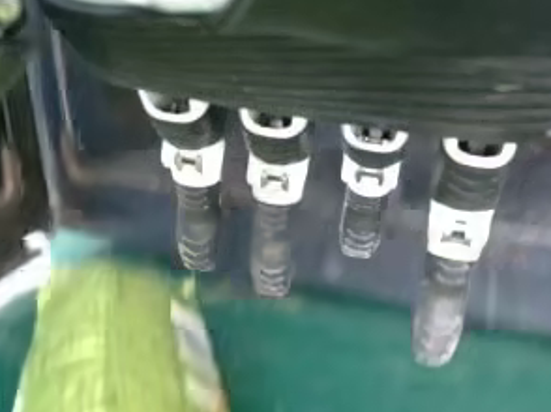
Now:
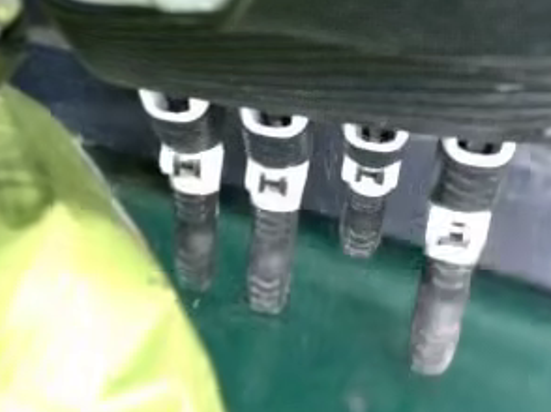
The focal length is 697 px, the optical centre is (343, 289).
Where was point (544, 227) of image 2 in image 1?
out of view
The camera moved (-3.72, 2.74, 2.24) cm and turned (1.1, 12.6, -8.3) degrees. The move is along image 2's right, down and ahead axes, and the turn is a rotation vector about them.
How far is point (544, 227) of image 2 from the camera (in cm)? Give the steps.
Same point in image 1: out of view, so can't triangulate
Depth by eye ~ 20.5 cm
